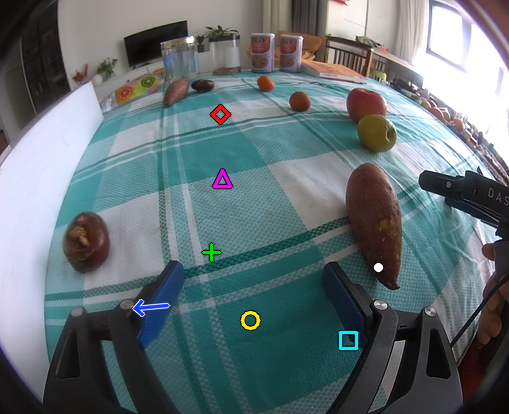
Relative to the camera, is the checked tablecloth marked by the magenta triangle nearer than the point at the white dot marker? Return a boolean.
False

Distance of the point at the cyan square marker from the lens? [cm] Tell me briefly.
It's about 8.6cm away.

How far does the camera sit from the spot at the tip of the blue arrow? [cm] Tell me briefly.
Around 6.6cm.

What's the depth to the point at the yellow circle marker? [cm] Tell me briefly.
9.8cm from the camera.

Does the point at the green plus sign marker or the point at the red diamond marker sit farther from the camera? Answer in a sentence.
The more distant is the point at the red diamond marker.

